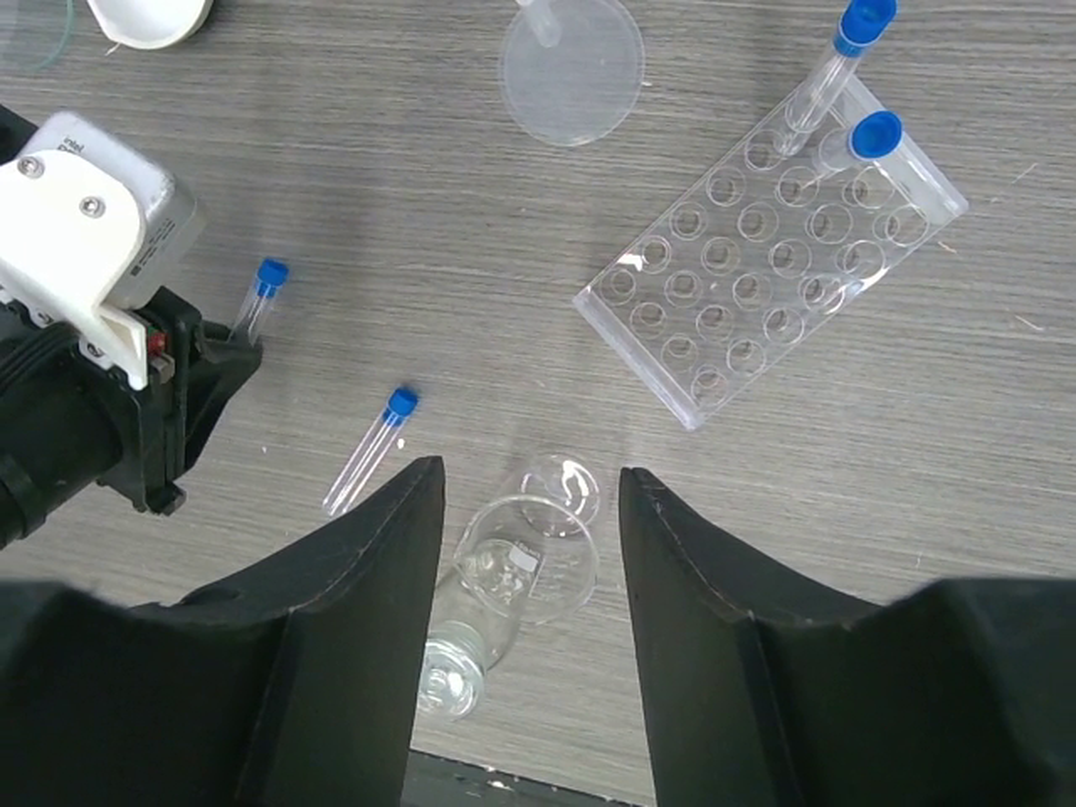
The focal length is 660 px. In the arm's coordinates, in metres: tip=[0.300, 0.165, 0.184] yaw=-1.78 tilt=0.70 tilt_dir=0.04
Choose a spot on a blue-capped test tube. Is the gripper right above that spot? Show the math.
Blue-capped test tube: pixel (372, 446)
Spot straight below the gripper: (609, 372)
Error right in the picture ≈ -0.122 m
Error up in the picture ≈ -0.044 m
Picture right, in the arm's axes = (cos(yaw), sin(yaw)) = (cos(-1.78), sin(-1.78)) = (-0.208, -0.978)
Picture up, in the arm's axes = (-sin(yaw), cos(yaw)) = (0.978, -0.208)
Move = error right × picture right + error up × picture up = -0.122 × (-0.208, -0.978) + (-0.044) × (0.978, -0.208) = (-0.018, 0.128) m
Target = tip + move = (0.300, 0.165) + (-0.018, 0.128) = (0.282, 0.293) m
Distance to move = √((-0.018)² + 0.128²) = 0.129 m
Lined up (within 0.02 m)? 0.129 ≥ 0.02, so no
